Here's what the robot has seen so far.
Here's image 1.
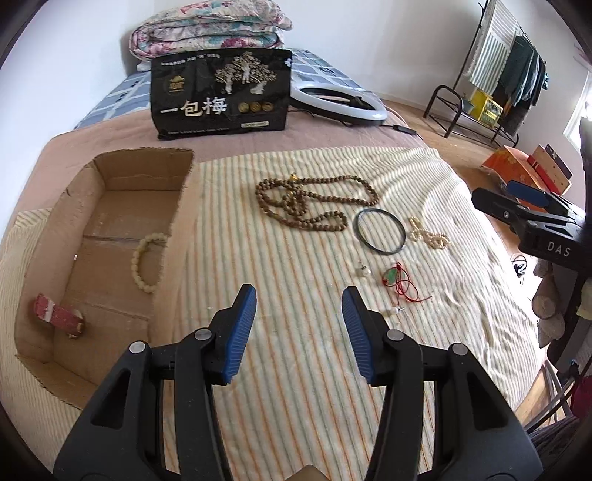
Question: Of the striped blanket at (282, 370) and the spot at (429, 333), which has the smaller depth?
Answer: the striped blanket at (282, 370)

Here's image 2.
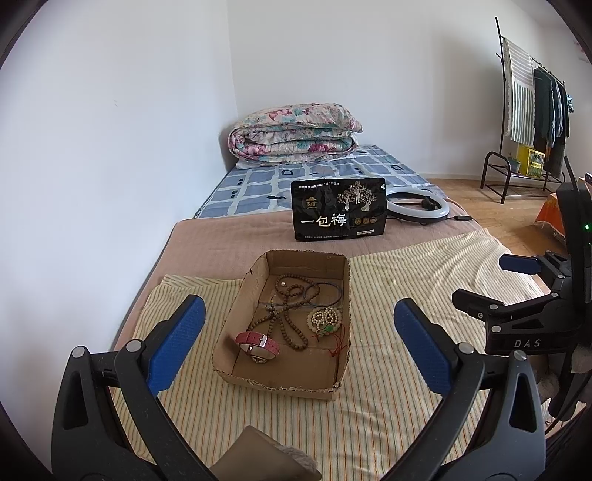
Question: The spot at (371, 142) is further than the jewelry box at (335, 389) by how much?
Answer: 56.9 inches

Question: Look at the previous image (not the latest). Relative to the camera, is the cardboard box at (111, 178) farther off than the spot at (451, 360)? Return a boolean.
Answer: true

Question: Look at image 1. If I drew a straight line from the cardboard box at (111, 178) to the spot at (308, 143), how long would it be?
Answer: 12.4 inches

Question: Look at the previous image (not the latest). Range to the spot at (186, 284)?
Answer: 7.6 inches

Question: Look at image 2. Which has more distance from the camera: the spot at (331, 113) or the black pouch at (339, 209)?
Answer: the spot at (331, 113)

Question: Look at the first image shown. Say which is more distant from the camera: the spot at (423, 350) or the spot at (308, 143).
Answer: the spot at (308, 143)

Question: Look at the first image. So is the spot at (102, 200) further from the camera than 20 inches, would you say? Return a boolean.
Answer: false

